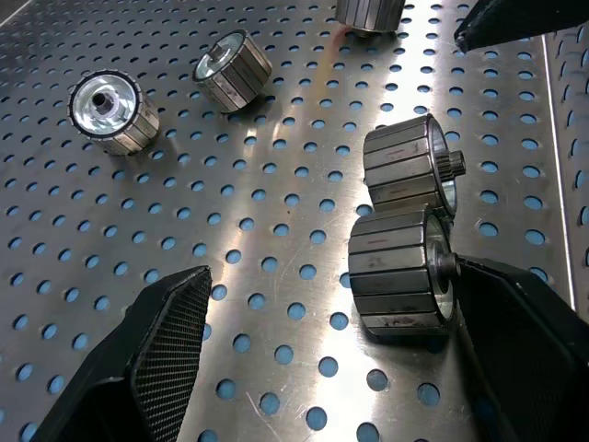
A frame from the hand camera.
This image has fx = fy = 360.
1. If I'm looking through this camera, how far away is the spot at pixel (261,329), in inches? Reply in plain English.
5.3 in.
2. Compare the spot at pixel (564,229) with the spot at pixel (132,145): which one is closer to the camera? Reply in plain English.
The spot at pixel (564,229) is in front.
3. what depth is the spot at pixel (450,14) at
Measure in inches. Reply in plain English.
Its depth is about 8.5 in.
